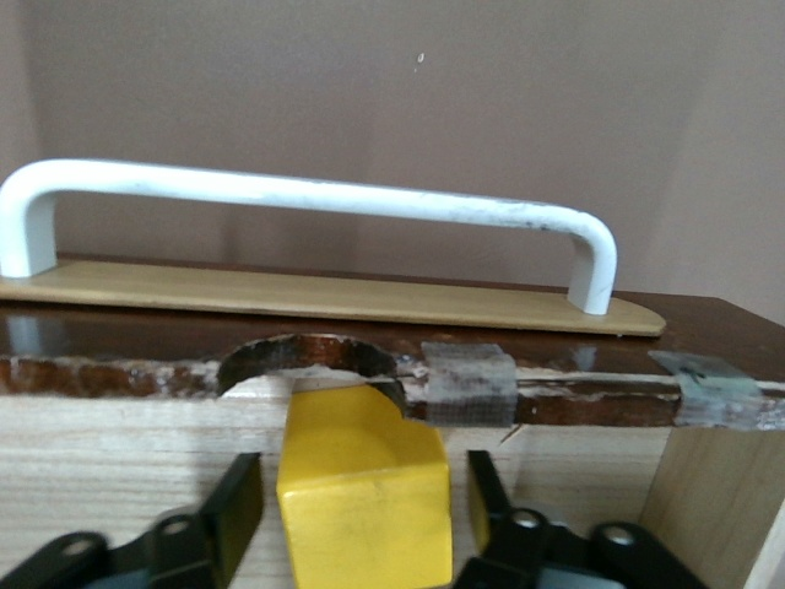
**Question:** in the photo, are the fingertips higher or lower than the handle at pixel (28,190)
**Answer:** In the photo, the fingertips appear lower than the handle at pixel (28,190).

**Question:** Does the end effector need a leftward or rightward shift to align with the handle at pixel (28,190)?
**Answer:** Left, judging by the image.

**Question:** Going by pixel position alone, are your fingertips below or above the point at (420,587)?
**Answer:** The fingertips appear above the point at (420,587) in the shot.

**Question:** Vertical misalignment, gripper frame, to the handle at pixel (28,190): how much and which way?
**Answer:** Shift 9.0 cm up to line up.

